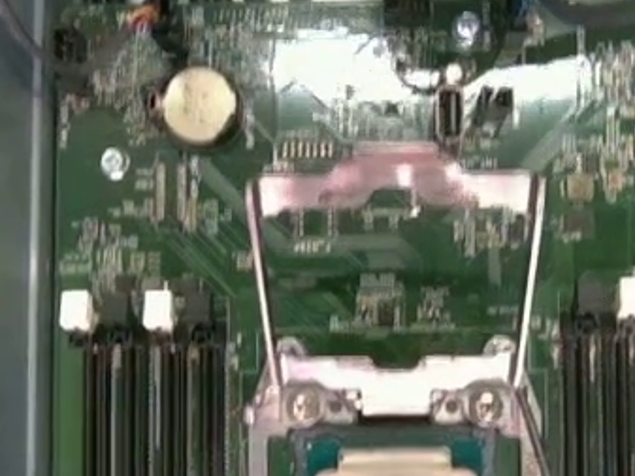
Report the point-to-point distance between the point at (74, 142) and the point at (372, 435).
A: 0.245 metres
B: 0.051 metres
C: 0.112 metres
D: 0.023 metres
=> C
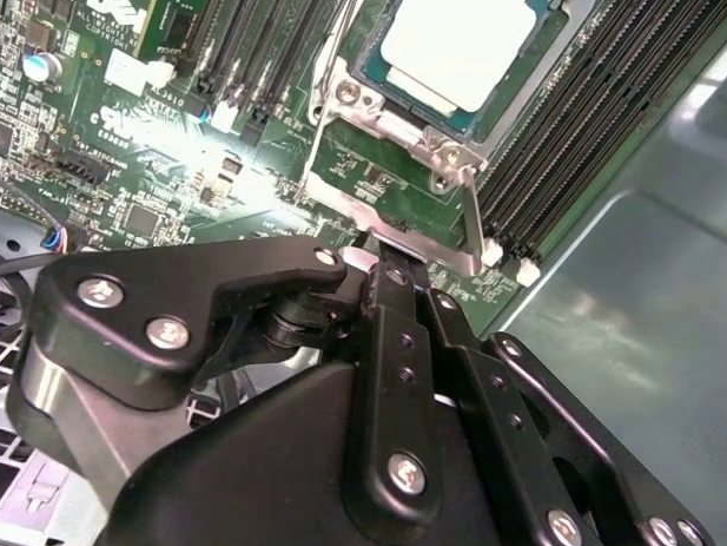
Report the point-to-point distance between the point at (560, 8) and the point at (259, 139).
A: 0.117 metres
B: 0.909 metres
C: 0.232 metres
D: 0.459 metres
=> A
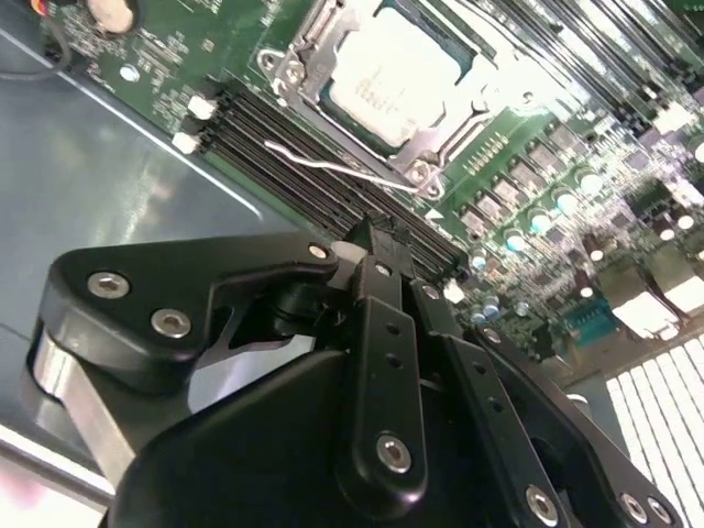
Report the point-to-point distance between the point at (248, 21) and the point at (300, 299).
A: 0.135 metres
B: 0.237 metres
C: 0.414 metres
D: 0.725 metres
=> A
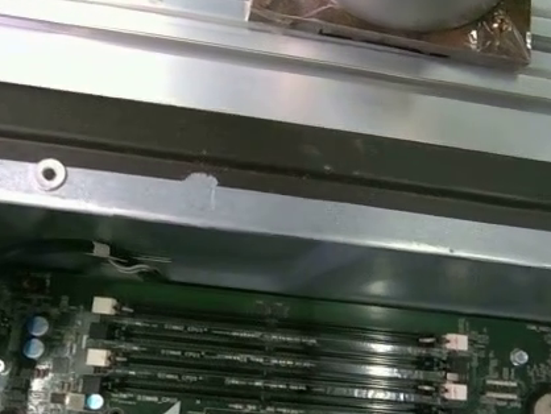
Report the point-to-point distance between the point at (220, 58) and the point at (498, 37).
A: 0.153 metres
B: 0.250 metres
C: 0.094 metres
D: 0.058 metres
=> A
